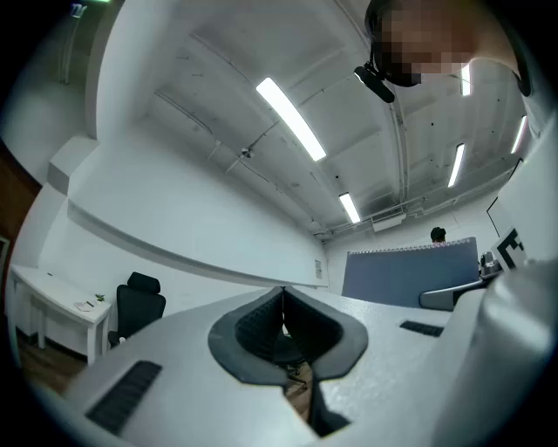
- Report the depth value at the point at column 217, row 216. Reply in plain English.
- About 1.91 metres from the camera.
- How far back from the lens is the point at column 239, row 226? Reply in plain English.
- It's roughly 2.18 metres from the lens.
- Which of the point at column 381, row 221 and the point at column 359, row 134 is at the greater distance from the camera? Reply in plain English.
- That's the point at column 381, row 221.
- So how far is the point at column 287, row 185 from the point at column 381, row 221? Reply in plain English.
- roughly 2.91 metres
